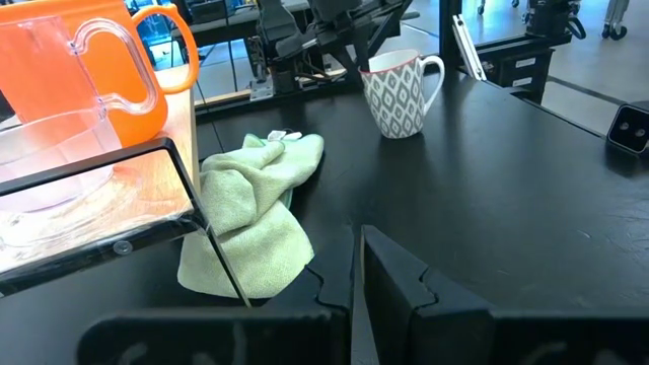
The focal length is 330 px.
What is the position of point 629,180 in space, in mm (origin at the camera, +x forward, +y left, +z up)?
(325, -302, 4)

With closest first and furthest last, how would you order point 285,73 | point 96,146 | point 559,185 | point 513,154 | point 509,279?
point 96,146
point 509,279
point 559,185
point 513,154
point 285,73

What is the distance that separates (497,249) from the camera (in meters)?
0.285

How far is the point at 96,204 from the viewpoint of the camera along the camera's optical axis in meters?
0.162

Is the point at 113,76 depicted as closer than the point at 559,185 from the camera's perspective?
Yes

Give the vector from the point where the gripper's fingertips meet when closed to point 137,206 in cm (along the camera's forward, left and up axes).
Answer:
(5.3, 10.5, 0.9)

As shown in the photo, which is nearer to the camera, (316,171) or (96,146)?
(96,146)

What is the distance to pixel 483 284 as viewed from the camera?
0.260m

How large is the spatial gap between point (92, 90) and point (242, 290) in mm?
174

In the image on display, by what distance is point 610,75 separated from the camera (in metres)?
2.611

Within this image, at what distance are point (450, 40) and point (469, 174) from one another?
0.433 meters

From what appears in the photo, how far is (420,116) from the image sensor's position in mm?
456

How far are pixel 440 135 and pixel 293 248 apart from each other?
28.9 cm

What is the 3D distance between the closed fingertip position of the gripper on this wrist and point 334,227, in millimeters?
239

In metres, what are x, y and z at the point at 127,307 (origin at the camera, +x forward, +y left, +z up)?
(0.305, 0.188, -0.115)

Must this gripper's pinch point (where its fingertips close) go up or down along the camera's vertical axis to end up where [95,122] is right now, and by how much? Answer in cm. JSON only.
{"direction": "up", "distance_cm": 5.0}

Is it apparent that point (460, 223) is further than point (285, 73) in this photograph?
No

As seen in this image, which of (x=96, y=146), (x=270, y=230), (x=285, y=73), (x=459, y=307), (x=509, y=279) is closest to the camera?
(x=459, y=307)

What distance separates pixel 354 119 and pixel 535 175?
0.970 ft

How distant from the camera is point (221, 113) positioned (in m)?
0.706

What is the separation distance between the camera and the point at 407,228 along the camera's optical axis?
0.327 metres

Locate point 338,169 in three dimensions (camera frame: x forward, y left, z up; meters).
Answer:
(0.440, -0.015, 0.021)

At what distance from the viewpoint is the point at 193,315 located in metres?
0.035

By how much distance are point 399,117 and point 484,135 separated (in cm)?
12.1

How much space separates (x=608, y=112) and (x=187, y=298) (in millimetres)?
2813

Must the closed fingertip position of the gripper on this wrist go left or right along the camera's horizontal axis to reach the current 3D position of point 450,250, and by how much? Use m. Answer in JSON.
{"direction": "right", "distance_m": 0.101}

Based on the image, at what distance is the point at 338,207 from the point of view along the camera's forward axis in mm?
374
